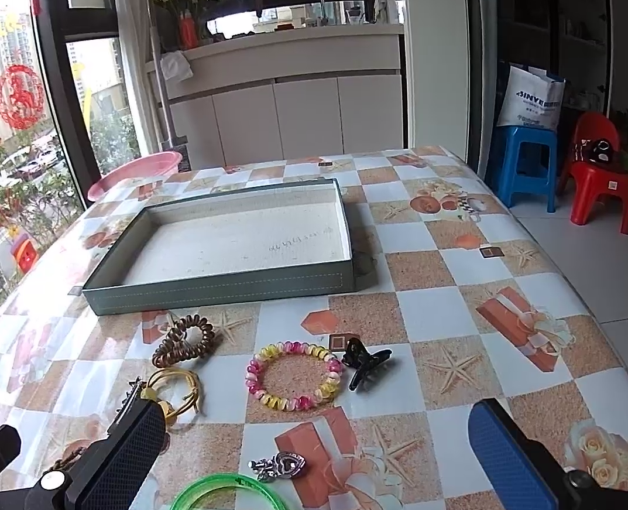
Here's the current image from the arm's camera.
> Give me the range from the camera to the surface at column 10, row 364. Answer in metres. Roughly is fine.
Estimated at 0.28 m.
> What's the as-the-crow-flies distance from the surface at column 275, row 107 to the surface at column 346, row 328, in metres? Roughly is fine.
Around 1.48 m, point to point.
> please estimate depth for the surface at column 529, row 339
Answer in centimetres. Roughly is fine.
I'd estimate 26 cm.
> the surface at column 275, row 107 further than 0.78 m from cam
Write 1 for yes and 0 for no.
1
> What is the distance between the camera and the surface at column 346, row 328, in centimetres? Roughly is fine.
It's about 30 cm away.
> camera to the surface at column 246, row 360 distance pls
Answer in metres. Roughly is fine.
The surface at column 246, row 360 sits about 0.28 m away.
